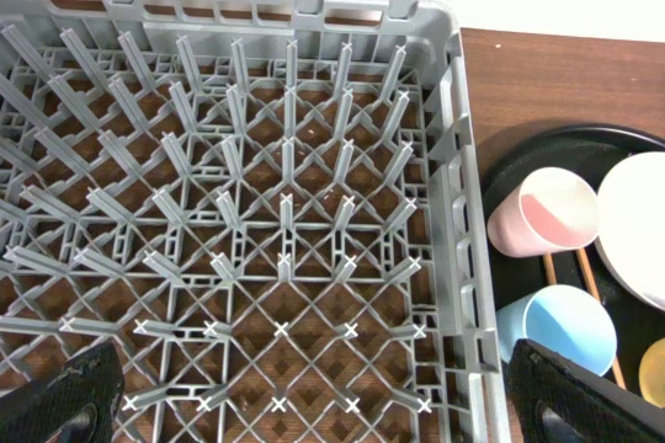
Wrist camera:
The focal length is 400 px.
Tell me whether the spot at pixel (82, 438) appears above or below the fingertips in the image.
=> below
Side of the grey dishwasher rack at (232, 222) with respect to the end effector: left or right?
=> left
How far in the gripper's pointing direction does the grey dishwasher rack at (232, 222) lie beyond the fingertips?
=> 28.3 centimetres
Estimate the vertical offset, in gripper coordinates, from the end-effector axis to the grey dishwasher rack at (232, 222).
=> down: 10.1 centimetres
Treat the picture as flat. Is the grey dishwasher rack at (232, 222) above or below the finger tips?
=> above
